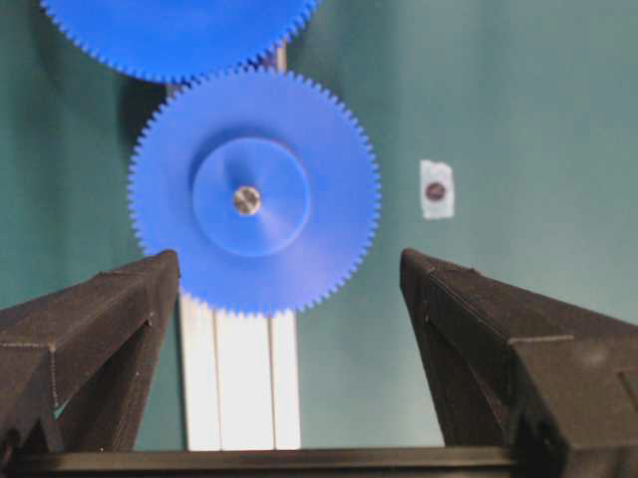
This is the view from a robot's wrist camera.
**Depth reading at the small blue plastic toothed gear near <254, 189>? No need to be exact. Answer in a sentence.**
The small blue plastic toothed gear near <254, 189> sits 280 mm from the camera.

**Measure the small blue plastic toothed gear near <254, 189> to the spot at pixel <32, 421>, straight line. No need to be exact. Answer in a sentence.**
As the crow flies, the small blue plastic toothed gear near <254, 189> to the spot at pixel <32, 421> is 194 mm.

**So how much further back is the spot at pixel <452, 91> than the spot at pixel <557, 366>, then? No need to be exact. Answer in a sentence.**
With the spot at pixel <557, 366> set to zero depth, the spot at pixel <452, 91> sits at 262 mm.

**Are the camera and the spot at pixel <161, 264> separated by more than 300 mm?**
nope

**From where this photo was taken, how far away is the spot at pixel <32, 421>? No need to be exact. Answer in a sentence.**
The image puts the spot at pixel <32, 421> at a depth of 93 mm.

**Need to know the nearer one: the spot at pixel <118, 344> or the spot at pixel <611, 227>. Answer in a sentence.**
Depth-wise, of the spot at pixel <118, 344> and the spot at pixel <611, 227>, the nearer is the spot at pixel <118, 344>.

